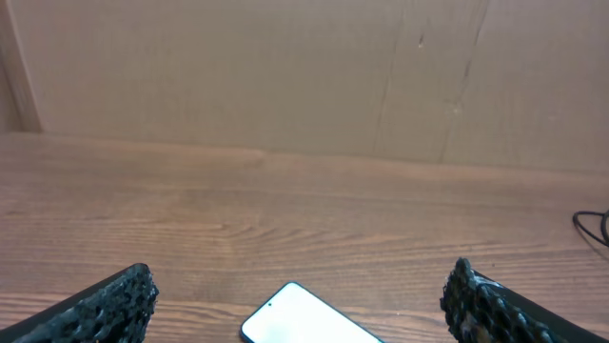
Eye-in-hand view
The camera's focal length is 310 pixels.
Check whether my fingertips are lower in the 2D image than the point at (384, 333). no
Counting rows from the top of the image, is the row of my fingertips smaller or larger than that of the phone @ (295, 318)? smaller
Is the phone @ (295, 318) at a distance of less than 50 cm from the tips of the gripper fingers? yes
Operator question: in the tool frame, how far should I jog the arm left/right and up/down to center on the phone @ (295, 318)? left by 0.9 cm, down by 17.1 cm
